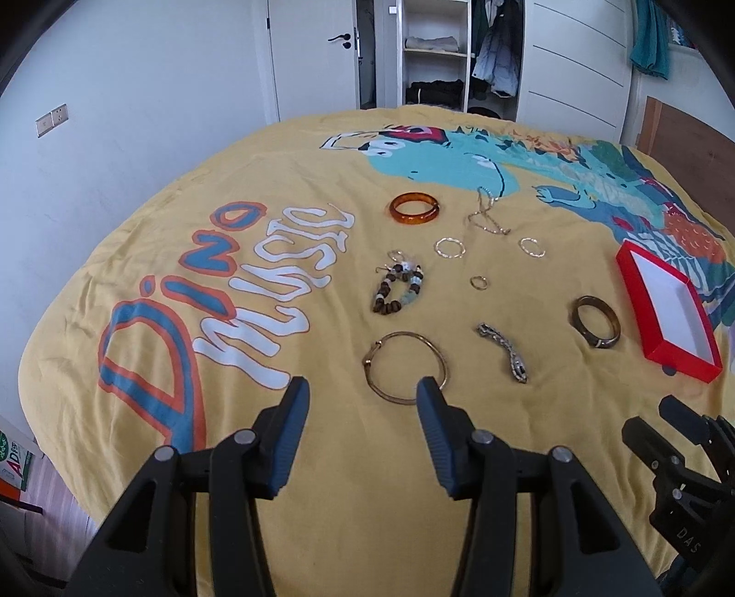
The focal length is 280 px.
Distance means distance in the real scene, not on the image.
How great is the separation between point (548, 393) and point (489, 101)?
2066mm

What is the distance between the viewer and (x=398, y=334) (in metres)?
0.251

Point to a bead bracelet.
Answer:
[398,290]

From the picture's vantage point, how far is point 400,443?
183 mm

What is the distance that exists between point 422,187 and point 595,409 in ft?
1.347

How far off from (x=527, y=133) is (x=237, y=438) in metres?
1.318

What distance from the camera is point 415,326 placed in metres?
0.259

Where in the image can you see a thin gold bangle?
(405, 368)

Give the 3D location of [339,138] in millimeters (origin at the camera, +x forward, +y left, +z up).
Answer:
(672, 66, 469)

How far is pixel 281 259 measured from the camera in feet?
1.026

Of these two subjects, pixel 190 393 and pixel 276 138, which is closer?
pixel 190 393

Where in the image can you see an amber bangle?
[415, 209]

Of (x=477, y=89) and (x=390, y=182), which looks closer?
(x=390, y=182)

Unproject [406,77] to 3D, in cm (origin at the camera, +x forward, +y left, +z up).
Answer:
(124.6, -25.6, 138.0)

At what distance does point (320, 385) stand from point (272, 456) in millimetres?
144

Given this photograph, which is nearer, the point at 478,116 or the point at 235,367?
the point at 235,367

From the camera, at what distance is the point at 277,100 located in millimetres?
1768

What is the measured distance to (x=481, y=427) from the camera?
0.190m

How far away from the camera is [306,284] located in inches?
11.22

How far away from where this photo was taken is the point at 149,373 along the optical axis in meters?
0.210
